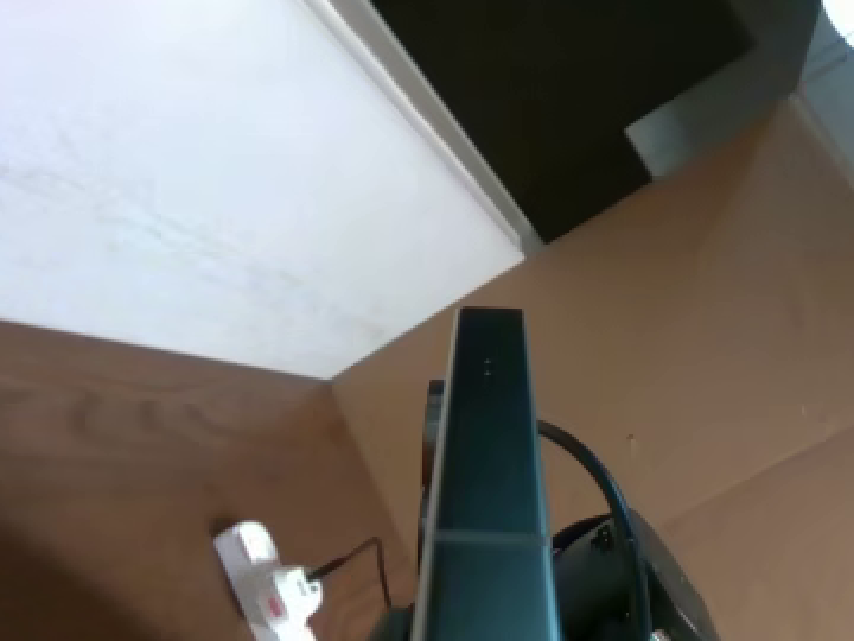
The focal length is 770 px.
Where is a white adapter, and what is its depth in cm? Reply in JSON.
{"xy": [278, 592], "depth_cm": 68.1}
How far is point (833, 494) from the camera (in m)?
0.929
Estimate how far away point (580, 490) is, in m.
1.026
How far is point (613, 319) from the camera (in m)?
1.031
